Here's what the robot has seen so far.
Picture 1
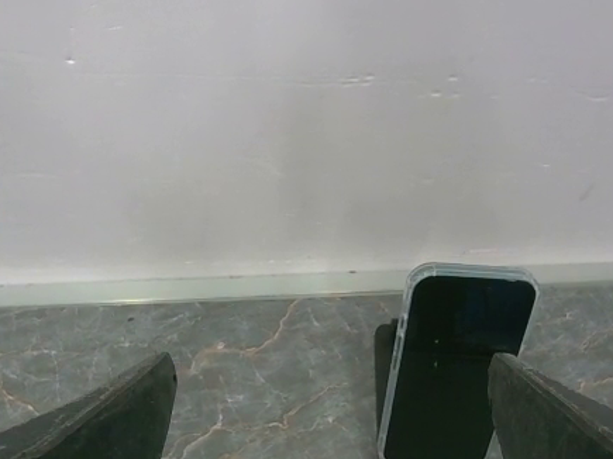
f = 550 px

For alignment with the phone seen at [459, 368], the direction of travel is right.
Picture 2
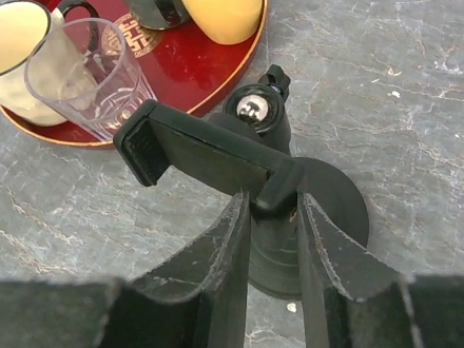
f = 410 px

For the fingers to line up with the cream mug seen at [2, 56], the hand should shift 25 centimetres left.
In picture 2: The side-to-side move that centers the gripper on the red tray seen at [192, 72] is 8 centimetres left.
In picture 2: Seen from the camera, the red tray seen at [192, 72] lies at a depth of 41 centimetres.
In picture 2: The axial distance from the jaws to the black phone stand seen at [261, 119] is 4 centimetres.
